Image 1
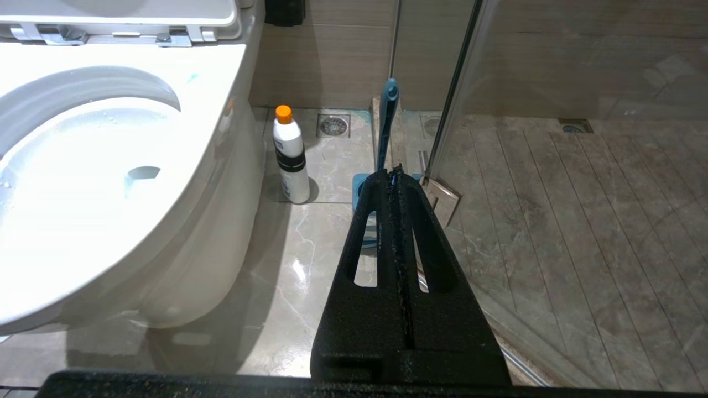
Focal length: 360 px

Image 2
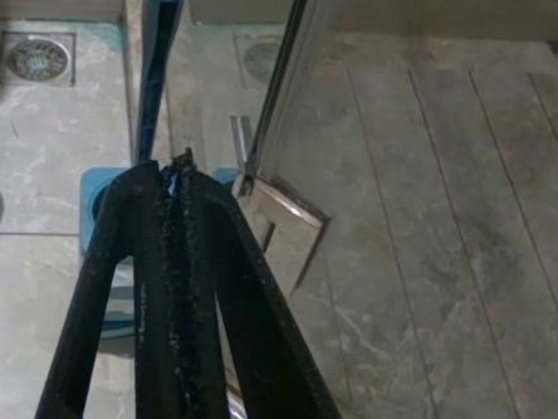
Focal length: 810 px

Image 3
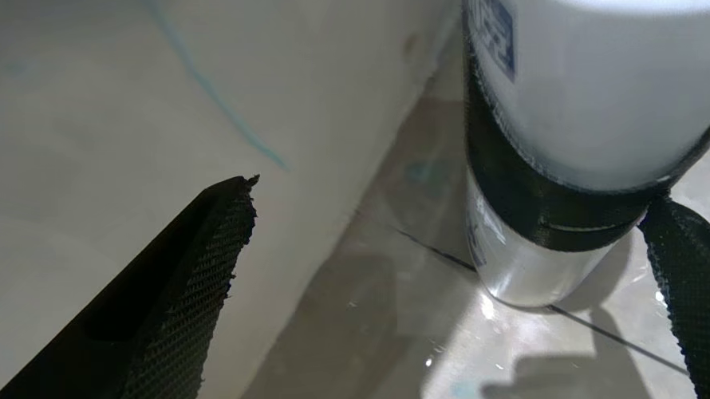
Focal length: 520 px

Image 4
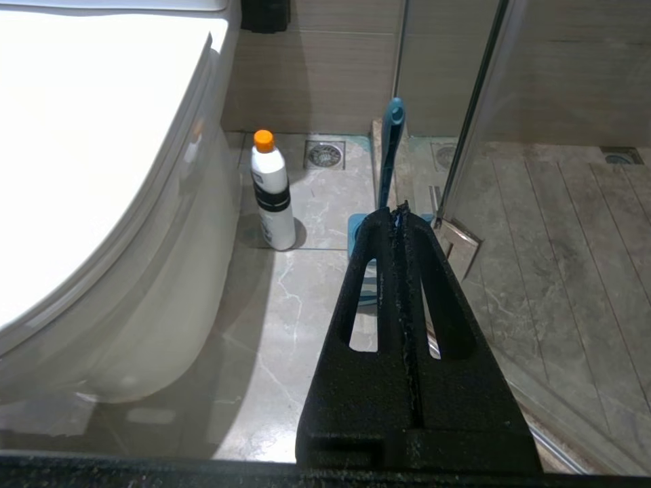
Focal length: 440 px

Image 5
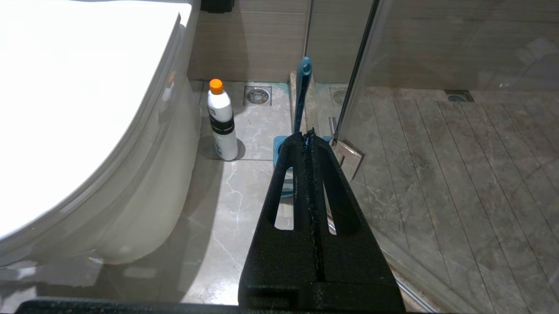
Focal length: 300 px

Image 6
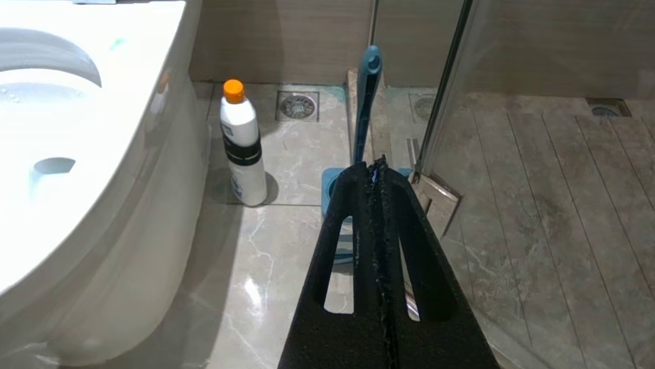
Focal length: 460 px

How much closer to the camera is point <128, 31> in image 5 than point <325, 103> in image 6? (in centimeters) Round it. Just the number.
54
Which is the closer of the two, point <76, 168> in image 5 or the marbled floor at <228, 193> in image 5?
point <76, 168> in image 5
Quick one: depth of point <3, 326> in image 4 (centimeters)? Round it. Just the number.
34
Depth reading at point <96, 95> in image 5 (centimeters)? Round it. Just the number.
43
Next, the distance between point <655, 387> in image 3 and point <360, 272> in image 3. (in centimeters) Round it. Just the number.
16
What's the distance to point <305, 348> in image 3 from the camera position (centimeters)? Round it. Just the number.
27
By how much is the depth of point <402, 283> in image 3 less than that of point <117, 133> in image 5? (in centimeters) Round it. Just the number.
11
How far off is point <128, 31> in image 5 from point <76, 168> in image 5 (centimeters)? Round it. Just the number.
30
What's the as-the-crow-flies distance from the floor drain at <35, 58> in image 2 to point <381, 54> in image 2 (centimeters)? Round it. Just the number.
70
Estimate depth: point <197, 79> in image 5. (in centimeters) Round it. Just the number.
109
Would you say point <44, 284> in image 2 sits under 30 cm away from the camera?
No
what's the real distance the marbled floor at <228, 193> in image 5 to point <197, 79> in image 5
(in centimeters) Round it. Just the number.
50
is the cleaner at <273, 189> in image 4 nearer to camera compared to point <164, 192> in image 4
No
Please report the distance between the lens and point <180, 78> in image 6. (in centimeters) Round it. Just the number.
58
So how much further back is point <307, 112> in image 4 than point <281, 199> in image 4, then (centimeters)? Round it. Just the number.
27
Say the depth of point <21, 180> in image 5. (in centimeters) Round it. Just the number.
35
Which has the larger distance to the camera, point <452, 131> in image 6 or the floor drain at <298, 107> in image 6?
floor drain at <298, 107> in image 6
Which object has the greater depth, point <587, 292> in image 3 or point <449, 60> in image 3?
point <449, 60> in image 3
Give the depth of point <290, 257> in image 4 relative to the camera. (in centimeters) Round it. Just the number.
90
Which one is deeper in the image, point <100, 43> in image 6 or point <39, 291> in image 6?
point <100, 43> in image 6
